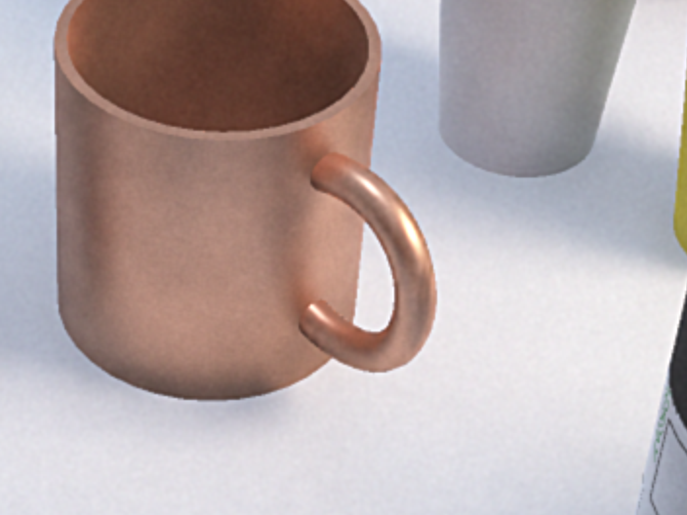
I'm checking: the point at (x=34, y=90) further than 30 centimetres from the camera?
Yes
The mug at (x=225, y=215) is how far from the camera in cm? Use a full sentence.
Along the camera's viewing axis, the mug at (x=225, y=215) is 51.8 centimetres out.
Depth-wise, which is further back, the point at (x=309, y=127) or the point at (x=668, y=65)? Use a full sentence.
Measured from the camera, the farther of the point at (x=309, y=127) and the point at (x=668, y=65) is the point at (x=668, y=65).
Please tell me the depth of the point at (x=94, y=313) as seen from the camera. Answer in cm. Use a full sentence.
The point at (x=94, y=313) has a depth from the camera of 55.3 centimetres.
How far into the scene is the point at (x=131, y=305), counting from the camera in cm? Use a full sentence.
The z-distance from the camera to the point at (x=131, y=305) is 54.2 centimetres.
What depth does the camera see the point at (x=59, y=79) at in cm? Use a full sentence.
The estimated depth of the point at (x=59, y=79) from the camera is 52.4 centimetres.
